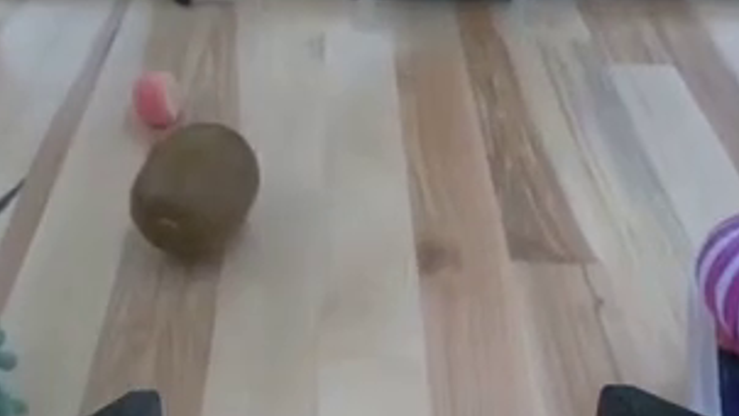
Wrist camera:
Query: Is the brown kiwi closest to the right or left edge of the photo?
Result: left
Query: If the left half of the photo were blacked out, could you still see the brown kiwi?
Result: no
